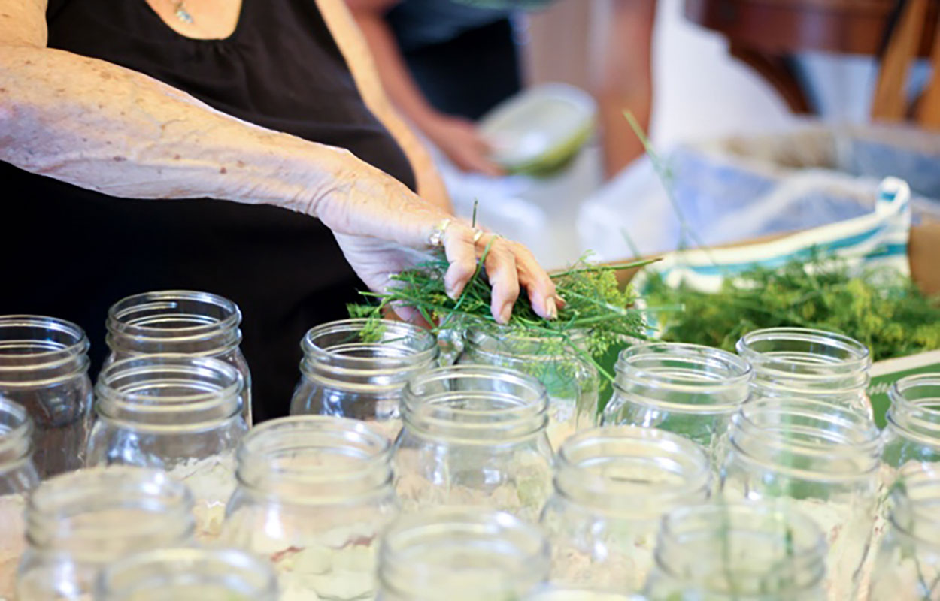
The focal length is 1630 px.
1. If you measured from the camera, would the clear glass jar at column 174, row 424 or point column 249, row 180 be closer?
The clear glass jar at column 174, row 424.
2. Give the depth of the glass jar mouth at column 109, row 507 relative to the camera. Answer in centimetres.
84.9 cm.
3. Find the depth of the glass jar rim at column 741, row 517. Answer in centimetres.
86.5 cm.
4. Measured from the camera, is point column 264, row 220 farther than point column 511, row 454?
Yes.
